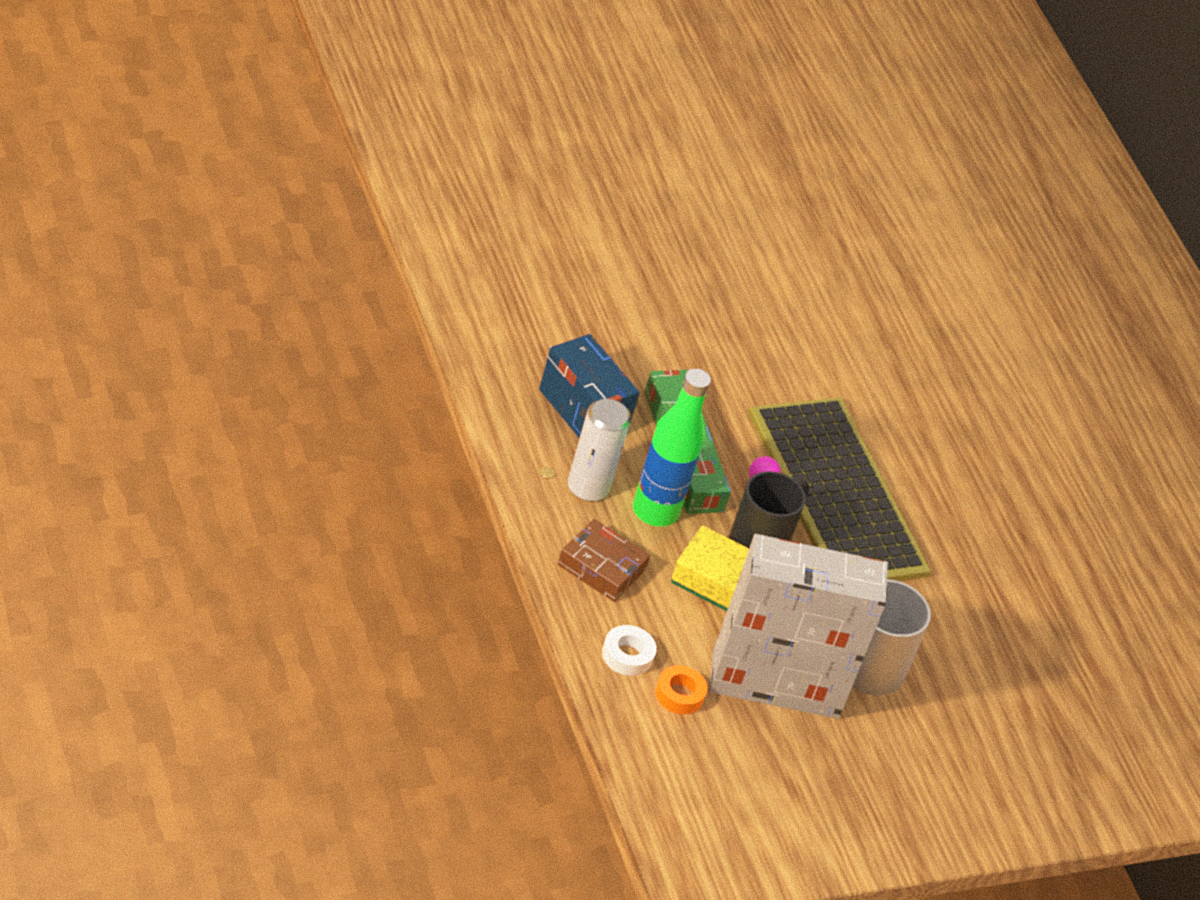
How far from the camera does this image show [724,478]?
4.000 meters

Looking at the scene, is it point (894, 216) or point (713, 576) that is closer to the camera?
point (713, 576)

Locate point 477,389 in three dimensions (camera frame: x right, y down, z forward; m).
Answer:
(-0.154, -0.076, 4.075)

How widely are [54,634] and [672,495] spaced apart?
1238 mm

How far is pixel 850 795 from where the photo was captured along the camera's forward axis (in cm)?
374.4

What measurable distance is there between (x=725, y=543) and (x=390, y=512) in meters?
1.247

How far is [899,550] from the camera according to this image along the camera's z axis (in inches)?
157.80

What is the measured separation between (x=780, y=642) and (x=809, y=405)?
50.7cm

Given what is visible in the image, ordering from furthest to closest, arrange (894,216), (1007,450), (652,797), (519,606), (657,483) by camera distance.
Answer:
(519,606) → (894,216) → (1007,450) → (657,483) → (652,797)

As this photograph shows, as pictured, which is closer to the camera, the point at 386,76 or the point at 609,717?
the point at 609,717

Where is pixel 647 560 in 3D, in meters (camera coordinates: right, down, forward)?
(0.057, 0.133, 3.901)

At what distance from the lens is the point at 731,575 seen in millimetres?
3888

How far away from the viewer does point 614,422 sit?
3.893 m

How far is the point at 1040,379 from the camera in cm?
430.4

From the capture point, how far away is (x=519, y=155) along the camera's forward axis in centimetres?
440.1

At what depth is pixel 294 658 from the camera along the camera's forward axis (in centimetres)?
483.1

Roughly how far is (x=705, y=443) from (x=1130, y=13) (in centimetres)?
106.4
